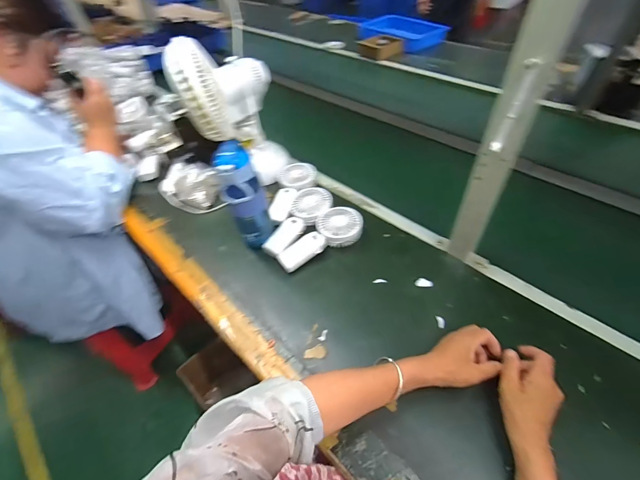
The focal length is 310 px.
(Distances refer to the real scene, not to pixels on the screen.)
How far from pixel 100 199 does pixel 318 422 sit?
0.686 metres

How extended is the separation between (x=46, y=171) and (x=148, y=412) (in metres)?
0.956

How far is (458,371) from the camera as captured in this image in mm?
419

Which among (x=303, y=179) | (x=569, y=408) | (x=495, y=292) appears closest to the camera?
(x=569, y=408)

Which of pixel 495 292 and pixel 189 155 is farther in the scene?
pixel 189 155

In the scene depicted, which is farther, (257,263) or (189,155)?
(189,155)

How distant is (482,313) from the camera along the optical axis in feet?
1.730

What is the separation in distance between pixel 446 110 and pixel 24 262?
4.990ft

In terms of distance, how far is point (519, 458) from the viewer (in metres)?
0.378

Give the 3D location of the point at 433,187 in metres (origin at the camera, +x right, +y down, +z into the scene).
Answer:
(0.294, -0.136, 0.812)

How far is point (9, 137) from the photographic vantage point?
64.6cm

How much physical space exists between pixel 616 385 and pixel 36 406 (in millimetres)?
1703

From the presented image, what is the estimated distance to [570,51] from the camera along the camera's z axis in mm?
1028

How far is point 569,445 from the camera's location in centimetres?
41.0

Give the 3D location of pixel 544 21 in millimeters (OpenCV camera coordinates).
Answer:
(237, -230, 331)

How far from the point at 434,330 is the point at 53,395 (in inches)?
56.66

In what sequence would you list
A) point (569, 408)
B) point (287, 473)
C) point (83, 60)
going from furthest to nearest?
point (83, 60) → point (569, 408) → point (287, 473)

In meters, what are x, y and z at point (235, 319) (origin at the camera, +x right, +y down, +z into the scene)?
(-0.149, 0.142, 0.559)

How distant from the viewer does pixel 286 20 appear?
6.219 ft

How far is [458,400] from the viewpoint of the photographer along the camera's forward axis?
17.82 inches

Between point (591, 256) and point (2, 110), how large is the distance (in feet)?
4.643

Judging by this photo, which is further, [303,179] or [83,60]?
[83,60]

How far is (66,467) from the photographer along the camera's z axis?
106.6cm
